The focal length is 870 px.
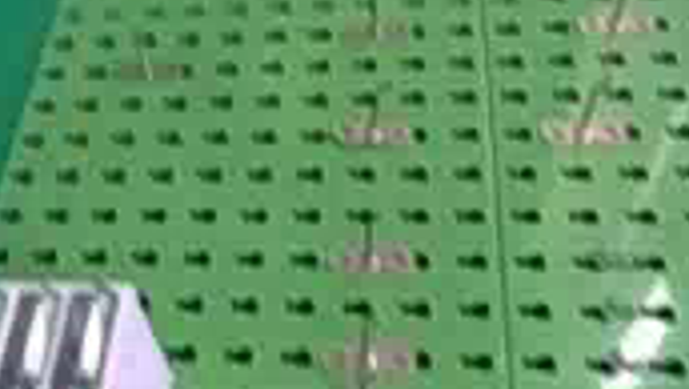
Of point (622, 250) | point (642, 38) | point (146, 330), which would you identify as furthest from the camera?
point (642, 38)

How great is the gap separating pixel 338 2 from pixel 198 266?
14.66 inches

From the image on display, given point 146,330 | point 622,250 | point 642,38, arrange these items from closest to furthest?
point 146,330 < point 622,250 < point 642,38

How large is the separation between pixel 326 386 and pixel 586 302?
23.2 cm

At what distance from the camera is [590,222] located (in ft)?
2.71

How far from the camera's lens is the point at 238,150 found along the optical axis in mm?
881

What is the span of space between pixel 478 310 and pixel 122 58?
49.6cm

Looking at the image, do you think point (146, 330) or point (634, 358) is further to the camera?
point (634, 358)

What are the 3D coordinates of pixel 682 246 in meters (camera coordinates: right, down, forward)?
(0.289, 0.047, 0.788)

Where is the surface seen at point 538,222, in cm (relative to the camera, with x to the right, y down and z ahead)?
(17.2, 2.7, 81.3)

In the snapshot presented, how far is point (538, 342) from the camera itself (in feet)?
2.41

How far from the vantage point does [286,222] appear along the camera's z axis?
32.30 inches

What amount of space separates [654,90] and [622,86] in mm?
30

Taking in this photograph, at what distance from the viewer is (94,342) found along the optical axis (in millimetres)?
561

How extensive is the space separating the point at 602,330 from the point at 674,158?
0.669ft

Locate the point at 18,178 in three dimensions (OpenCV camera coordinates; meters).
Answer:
(-0.344, -0.018, 0.878)

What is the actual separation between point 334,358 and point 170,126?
32.5cm

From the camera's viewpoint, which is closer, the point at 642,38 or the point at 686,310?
the point at 686,310

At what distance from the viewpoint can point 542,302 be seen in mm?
758

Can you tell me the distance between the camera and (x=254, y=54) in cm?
96.8

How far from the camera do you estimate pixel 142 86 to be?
0.94 m

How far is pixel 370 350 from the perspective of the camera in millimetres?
733
